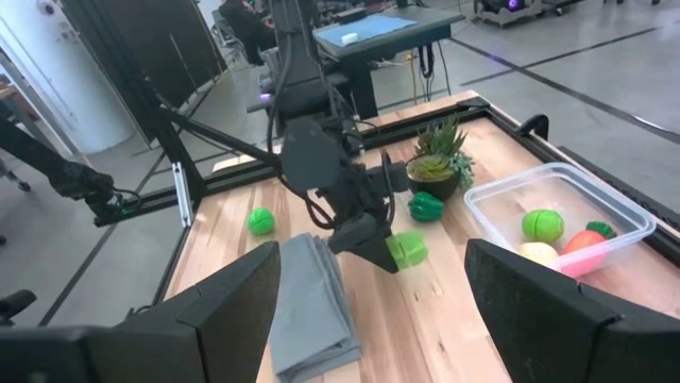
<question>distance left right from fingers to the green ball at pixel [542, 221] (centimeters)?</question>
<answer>26.4 centimetres to the right</answer>
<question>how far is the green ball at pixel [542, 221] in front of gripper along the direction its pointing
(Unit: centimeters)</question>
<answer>33.3 centimetres</answer>
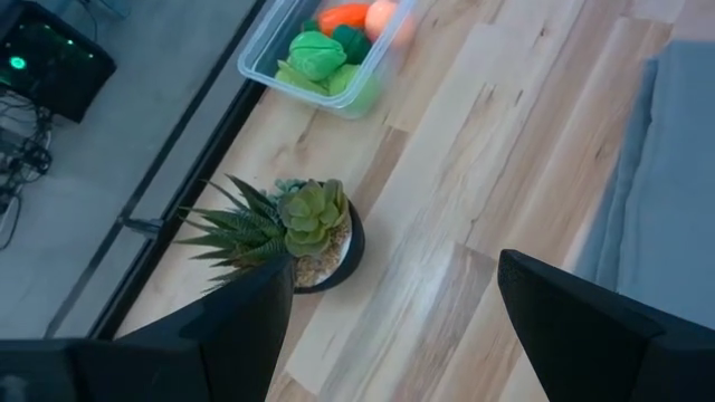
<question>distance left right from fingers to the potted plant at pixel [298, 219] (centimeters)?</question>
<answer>6.3 centimetres to the left</answer>
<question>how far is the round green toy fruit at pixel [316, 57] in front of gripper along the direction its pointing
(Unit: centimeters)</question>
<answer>30.2 centimetres</answer>
